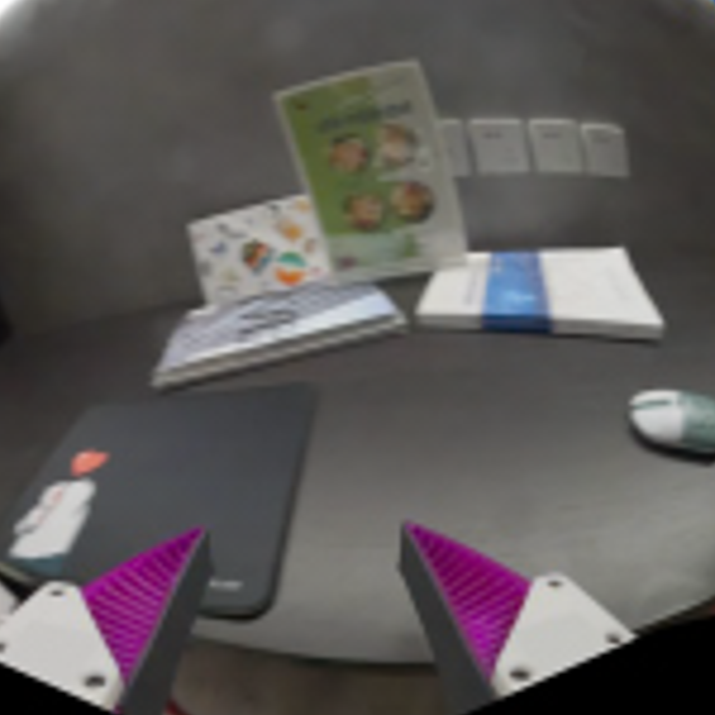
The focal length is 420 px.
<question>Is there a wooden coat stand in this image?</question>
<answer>no</answer>
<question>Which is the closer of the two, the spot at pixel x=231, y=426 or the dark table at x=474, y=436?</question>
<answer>The closer one is the dark table at x=474, y=436.</answer>
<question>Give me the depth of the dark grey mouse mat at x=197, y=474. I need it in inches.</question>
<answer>It's about 12.3 in away.</answer>
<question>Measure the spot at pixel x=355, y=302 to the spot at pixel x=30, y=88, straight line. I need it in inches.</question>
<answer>Looks like 33.2 in.</answer>
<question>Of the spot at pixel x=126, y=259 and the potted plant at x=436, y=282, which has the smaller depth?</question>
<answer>I can't see the potted plant here.</answer>
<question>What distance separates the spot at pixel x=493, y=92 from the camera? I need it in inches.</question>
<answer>It's 20.7 in away.</answer>
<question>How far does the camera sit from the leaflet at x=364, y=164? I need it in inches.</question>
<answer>That's 21.4 in.</answer>
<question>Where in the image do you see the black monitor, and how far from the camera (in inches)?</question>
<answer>The camera can't see the black monitor from here.</answer>
